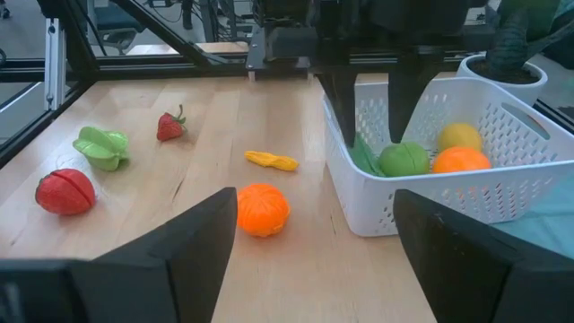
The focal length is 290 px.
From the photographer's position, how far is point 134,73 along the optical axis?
1.775 feet

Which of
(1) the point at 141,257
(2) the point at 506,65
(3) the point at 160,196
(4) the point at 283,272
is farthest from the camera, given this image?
(2) the point at 506,65

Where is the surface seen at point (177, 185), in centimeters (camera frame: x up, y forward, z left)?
(-2.9, 32.9, 12.3)

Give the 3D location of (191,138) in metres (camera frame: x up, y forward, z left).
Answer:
(0.028, 0.397, 0.129)

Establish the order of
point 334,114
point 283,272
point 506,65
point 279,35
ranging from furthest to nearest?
point 506,65, point 334,114, point 283,272, point 279,35

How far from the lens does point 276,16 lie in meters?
0.470

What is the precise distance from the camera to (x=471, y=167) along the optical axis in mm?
274

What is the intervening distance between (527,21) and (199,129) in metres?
0.410

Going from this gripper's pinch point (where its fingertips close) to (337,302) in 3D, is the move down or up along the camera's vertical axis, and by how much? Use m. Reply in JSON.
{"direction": "down", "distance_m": 0.094}

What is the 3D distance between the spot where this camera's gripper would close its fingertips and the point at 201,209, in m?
0.042

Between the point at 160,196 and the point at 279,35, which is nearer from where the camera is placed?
the point at 279,35

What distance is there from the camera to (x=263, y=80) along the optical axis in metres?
0.533

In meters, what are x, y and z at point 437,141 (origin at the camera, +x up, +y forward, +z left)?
(0.022, 0.363, -0.189)

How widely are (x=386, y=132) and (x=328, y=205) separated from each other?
0.124 meters

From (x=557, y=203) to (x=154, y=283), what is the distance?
1.265ft

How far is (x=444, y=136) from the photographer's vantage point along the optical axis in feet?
1.100

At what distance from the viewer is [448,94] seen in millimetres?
337

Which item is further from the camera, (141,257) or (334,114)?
(334,114)

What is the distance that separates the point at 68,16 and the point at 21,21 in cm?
390.8

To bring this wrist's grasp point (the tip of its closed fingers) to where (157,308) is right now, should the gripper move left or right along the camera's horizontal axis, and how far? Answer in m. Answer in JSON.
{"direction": "left", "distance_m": 0.036}

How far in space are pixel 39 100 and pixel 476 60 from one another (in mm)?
679

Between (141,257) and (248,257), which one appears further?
(248,257)

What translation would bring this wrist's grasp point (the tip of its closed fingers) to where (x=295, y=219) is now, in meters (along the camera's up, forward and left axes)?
(-0.041, 0.182, 0.001)

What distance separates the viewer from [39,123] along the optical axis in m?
0.427

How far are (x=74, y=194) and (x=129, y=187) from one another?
53mm

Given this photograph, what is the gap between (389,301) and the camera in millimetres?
228

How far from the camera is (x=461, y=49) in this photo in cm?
24.1
